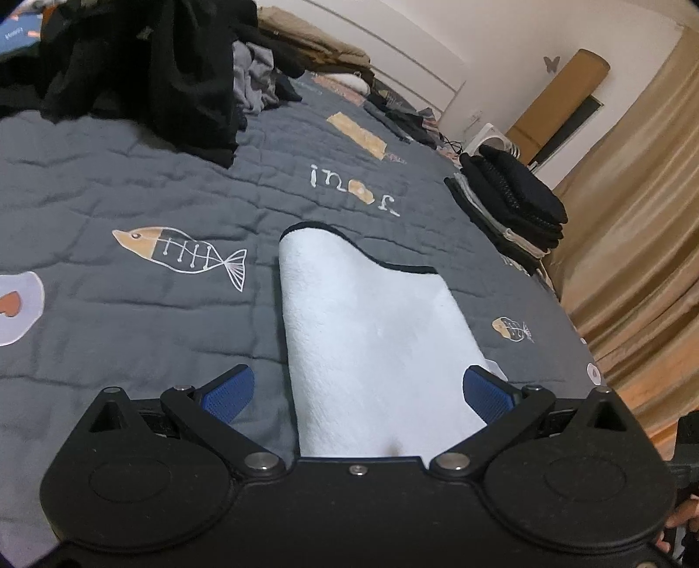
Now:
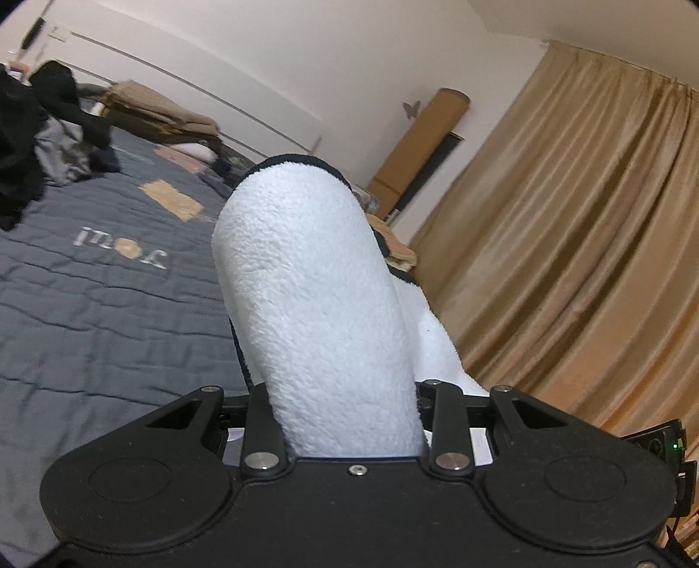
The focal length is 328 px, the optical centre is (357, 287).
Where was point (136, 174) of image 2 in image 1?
[316, 104]
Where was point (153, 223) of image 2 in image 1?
[362, 162]
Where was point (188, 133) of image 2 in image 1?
[342, 63]
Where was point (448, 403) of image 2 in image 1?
on the gripper
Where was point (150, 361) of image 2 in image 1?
hidden
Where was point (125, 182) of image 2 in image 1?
[311, 113]
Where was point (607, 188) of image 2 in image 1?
out of view
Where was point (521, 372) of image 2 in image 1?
[635, 345]
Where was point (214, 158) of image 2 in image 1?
[368, 91]
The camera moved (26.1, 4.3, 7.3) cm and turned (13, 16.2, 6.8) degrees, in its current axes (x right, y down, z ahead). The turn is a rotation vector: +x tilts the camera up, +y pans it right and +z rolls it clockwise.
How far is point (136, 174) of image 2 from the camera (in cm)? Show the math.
In image 1: (316, 104)
Lens distortion: too large to triangulate
Depth ~ 79.3 cm
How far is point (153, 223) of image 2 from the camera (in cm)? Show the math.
In image 1: (362, 162)
Lens distortion: too large to triangulate
Depth ~ 64.6 cm
